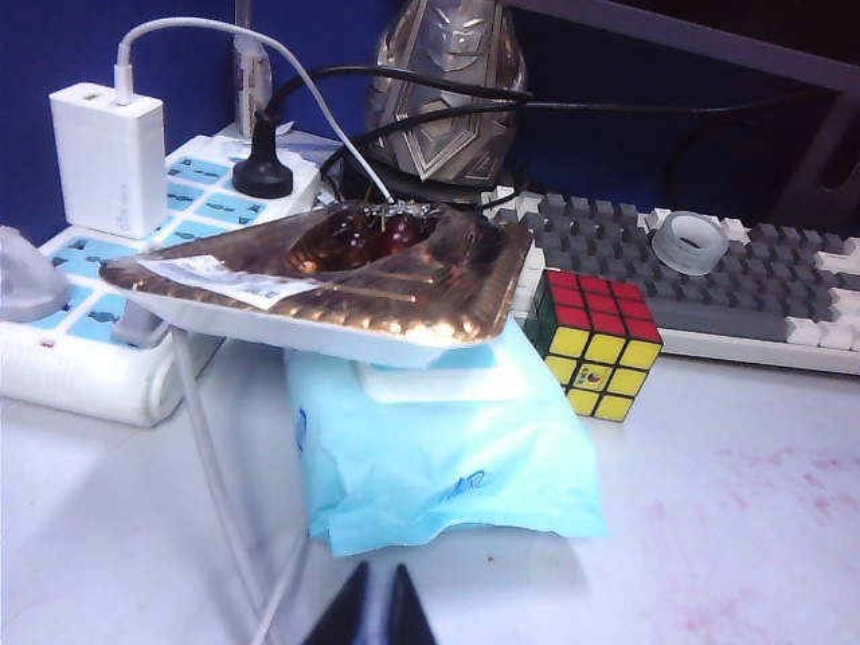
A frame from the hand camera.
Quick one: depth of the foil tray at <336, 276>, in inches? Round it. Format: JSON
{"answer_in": 9}
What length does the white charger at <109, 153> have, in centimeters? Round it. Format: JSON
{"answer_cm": 7}
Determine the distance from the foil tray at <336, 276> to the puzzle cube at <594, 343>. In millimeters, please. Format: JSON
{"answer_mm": 143}
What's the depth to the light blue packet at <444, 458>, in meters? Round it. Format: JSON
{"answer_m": 0.23}
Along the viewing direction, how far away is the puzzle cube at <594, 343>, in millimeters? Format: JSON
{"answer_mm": 311}
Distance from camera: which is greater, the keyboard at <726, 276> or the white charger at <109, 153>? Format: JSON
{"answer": "keyboard"}
